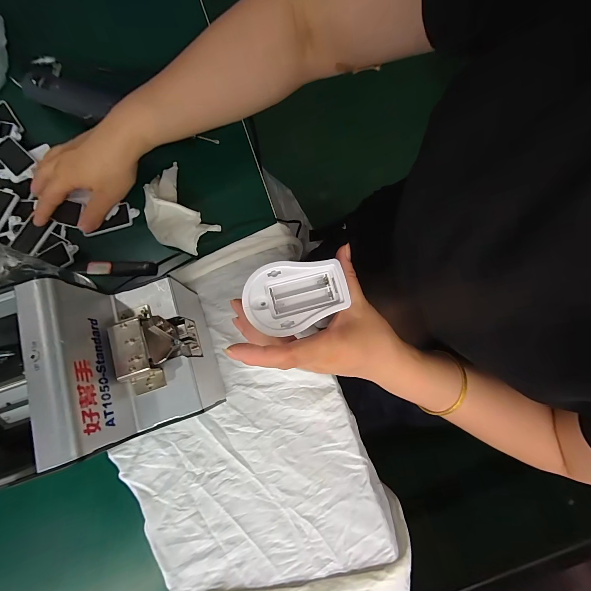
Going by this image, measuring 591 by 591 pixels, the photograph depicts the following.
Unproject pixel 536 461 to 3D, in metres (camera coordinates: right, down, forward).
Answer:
(0.237, 0.163, 0.283)

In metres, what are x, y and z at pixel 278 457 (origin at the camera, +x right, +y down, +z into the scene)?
(-0.018, 0.170, 0.302)

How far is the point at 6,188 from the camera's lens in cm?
35.8

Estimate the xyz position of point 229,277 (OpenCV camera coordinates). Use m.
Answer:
(-0.080, -0.022, 0.345)

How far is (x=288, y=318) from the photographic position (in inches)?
9.59

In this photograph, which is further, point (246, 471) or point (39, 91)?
point (39, 91)

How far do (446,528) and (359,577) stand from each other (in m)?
0.71

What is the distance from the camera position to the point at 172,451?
0.996 ft

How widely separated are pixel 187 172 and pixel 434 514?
1.04 m

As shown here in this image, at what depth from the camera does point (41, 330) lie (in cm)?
19.2

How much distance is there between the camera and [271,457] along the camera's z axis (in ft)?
0.99

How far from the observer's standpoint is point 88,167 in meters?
0.30

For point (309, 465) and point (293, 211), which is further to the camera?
point (293, 211)

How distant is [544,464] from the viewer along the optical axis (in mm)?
281

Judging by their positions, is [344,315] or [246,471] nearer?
[344,315]

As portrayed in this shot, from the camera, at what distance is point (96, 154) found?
0.29 metres

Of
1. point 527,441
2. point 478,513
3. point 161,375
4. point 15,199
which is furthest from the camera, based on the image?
point 478,513

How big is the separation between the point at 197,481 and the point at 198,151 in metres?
0.38

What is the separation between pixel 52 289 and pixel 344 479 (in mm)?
308

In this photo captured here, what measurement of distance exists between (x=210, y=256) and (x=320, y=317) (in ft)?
0.56

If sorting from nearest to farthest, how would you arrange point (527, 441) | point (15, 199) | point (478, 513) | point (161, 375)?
point (161, 375) → point (527, 441) → point (15, 199) → point (478, 513)

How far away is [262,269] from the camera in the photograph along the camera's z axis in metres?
0.24

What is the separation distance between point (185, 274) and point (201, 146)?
0.17 m
